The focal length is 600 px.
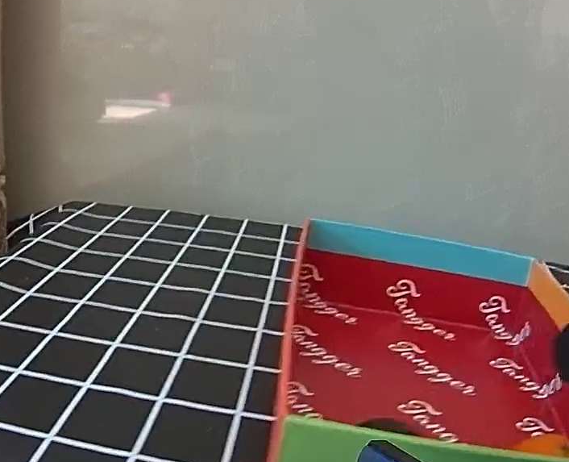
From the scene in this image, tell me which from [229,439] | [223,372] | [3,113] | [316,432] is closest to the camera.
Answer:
[316,432]

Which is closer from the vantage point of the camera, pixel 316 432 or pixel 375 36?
pixel 316 432

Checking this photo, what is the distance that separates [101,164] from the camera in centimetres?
64.7

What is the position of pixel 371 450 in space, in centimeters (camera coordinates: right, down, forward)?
(2.2, 5.0, 13.2)

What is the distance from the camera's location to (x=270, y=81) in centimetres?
61.6

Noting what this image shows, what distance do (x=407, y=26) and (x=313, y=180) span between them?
193 mm

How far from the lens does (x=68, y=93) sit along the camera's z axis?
628 mm

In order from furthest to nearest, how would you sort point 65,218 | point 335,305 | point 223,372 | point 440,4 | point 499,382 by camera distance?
point 440,4
point 65,218
point 335,305
point 499,382
point 223,372

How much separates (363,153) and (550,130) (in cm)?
21.3

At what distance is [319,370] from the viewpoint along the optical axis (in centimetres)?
32.8

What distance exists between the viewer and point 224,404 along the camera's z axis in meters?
0.29

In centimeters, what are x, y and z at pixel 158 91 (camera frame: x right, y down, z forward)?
(-13.0, -15.1, 62.4)

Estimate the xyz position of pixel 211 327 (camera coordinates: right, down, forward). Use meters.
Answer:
(-0.044, 0.059, 0.365)

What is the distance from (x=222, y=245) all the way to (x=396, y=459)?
0.41m

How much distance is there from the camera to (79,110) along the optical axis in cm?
63.3

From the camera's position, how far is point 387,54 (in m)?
0.60

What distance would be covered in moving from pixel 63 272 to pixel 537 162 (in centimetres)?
49.5

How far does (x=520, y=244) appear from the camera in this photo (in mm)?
640

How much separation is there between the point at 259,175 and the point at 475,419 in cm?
39.7

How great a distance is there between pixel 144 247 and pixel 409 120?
30.7cm

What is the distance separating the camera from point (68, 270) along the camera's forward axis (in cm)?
42.4

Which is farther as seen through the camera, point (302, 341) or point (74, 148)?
point (74, 148)

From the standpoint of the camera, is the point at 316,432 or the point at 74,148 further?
the point at 74,148
